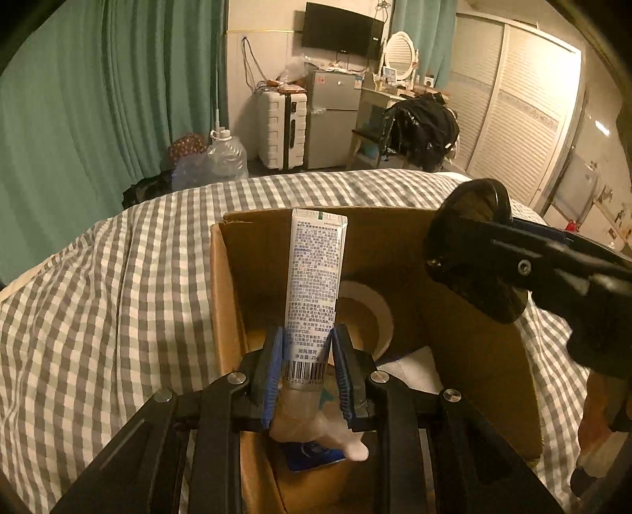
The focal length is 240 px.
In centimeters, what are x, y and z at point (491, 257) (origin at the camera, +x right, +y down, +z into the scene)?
(6.4, -0.4, 6.7)

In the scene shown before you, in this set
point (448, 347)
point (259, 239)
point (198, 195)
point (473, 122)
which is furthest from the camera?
point (473, 122)

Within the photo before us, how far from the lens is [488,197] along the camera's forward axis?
98 mm

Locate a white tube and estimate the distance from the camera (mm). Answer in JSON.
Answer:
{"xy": [314, 280], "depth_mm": 124}

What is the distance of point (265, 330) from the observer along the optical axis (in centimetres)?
20.5

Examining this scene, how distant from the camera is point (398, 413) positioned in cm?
6.0

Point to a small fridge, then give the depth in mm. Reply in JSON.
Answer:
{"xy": [332, 114], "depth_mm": 1500}

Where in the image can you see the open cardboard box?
[225, 300]

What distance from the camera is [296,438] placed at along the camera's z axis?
113 mm

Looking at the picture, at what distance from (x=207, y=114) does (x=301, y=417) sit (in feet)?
6.890

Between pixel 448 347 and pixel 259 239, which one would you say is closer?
pixel 259 239

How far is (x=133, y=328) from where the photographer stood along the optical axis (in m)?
0.170

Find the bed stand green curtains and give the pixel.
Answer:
[99, 99]

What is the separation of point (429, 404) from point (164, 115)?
2.153m

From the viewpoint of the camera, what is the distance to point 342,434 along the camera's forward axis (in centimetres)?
11.6

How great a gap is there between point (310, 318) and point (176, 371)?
0.135 meters

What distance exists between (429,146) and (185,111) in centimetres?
178.0

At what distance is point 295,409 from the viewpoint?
113mm

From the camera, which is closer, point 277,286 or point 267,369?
point 267,369

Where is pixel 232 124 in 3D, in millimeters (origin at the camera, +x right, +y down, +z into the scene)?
(-600, -1169, 1647)

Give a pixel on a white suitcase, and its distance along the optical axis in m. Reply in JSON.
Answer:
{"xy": [283, 126], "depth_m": 1.414}

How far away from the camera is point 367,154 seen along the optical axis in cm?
191.7
